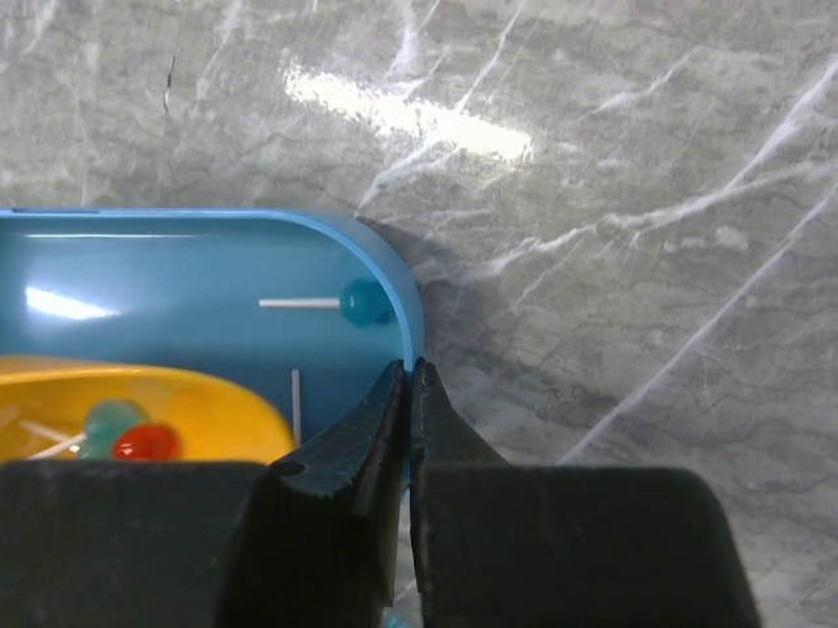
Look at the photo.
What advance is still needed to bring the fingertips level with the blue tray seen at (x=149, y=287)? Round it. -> Approximately 5 centimetres.
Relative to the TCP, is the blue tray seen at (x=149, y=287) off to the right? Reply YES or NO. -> NO
